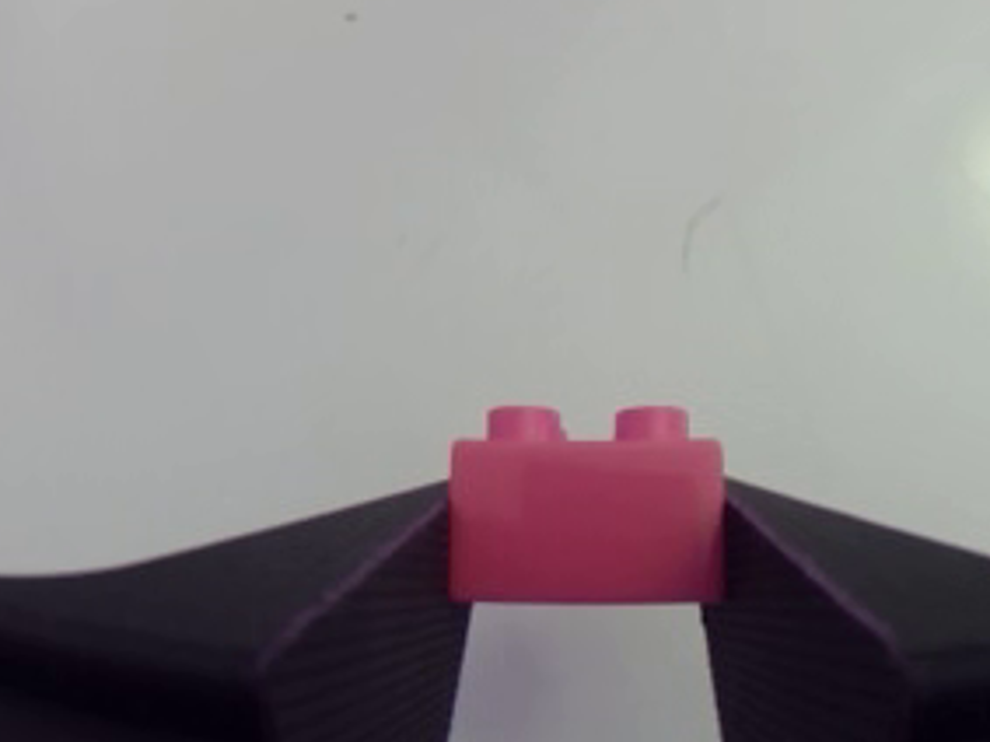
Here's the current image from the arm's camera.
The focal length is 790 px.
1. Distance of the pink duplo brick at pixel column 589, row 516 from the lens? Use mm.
89 millimeters
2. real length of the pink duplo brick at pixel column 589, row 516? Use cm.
3 centimeters
